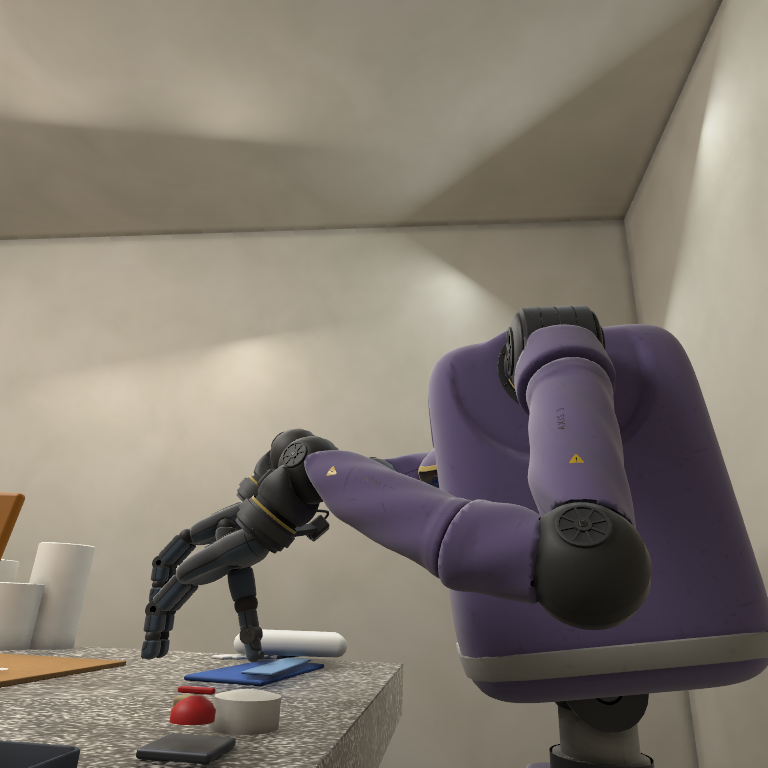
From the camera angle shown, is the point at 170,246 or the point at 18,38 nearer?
the point at 18,38

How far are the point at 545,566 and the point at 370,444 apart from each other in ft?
5.41

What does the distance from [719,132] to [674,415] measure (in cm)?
117.0

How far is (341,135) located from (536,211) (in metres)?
0.83

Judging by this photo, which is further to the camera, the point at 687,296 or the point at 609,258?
the point at 609,258

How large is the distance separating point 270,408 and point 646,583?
1.85 meters

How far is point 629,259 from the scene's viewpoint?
2.21 meters

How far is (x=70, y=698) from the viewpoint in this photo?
0.68 metres

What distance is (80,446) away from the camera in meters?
2.17

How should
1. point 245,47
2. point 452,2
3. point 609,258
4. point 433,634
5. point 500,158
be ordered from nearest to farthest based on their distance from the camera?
point 452,2, point 245,47, point 433,634, point 500,158, point 609,258

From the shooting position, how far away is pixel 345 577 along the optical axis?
6.198 ft

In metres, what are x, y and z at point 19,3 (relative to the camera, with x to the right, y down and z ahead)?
(-0.990, -1.033, 1.541)

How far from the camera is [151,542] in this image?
78.83 inches

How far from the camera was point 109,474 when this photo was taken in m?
2.11

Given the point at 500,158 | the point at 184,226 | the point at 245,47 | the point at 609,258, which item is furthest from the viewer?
the point at 184,226

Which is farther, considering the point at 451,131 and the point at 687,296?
the point at 451,131

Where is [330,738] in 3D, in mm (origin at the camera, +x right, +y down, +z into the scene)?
(-50, 333, 533)

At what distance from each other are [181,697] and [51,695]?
11.36 inches

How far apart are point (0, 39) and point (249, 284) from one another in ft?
3.53

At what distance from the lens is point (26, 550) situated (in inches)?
80.33

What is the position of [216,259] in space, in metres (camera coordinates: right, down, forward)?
(-0.715, -0.531, 2.422)

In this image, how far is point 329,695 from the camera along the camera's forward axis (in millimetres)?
781

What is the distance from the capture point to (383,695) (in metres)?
0.88
